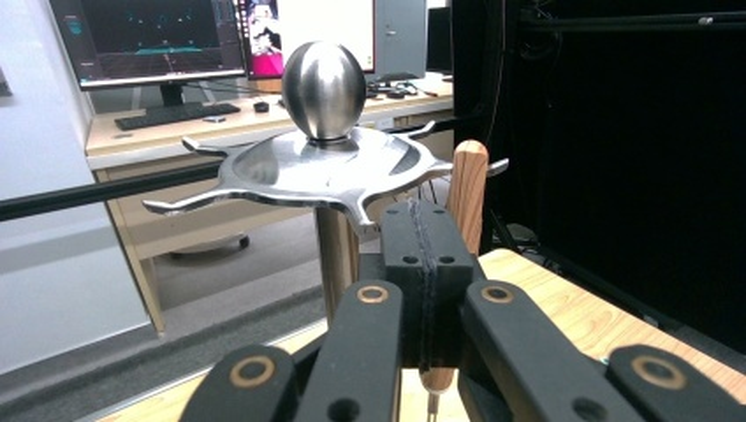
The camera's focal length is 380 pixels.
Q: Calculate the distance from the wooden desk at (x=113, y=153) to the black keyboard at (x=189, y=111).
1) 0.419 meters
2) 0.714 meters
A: 1
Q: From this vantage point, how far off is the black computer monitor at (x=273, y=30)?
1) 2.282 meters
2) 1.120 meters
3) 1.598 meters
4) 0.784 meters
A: 3
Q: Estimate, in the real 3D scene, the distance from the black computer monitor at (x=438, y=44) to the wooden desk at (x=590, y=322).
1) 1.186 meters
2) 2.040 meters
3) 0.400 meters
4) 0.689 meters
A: 2
